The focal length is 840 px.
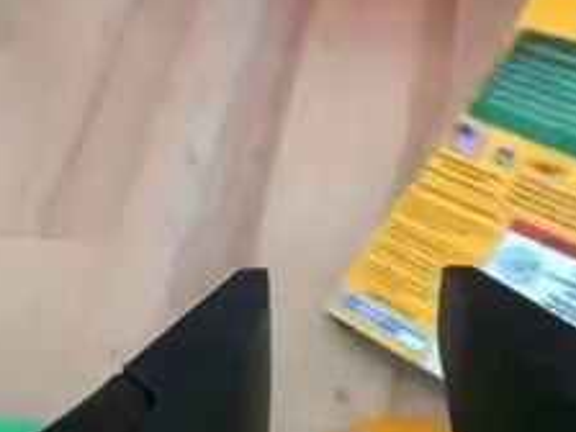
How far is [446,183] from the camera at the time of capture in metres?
0.215

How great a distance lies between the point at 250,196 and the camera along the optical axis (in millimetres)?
247

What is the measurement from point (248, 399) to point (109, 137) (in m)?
0.208

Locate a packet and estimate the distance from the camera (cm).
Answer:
[561,207], 20.2 cm

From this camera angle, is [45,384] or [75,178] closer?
[45,384]

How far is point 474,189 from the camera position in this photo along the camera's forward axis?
21.1 cm

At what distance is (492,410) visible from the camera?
0.287ft

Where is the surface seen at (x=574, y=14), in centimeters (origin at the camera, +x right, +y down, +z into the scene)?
(7.9, -5.6, 22.8)

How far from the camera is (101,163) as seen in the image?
271 millimetres

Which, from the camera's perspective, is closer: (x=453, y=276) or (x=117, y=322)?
(x=453, y=276)

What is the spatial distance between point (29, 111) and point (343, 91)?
116 millimetres

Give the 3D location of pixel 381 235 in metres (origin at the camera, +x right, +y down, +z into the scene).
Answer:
(0.024, 0.005, 0.213)

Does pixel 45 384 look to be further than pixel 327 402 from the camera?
Yes

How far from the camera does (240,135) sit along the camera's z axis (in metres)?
0.260

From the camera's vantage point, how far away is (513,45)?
0.752 feet

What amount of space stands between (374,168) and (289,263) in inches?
1.44

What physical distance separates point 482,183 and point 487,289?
117mm

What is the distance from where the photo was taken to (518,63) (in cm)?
22.6
